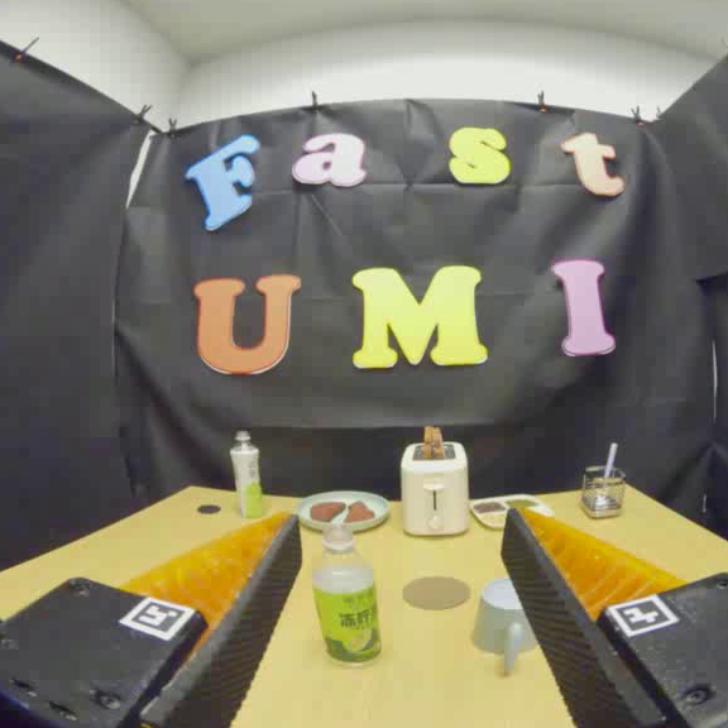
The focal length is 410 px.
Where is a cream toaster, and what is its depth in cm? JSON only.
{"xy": [434, 487], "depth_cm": 68.2}
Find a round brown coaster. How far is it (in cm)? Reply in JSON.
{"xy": [436, 594], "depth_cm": 47.6}
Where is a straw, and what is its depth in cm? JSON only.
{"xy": [611, 460], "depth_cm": 75.2}
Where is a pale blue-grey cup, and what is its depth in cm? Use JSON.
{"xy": [503, 623], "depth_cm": 31.6}
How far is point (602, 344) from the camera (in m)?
1.020
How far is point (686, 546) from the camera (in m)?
0.483
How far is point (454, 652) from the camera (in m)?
0.330
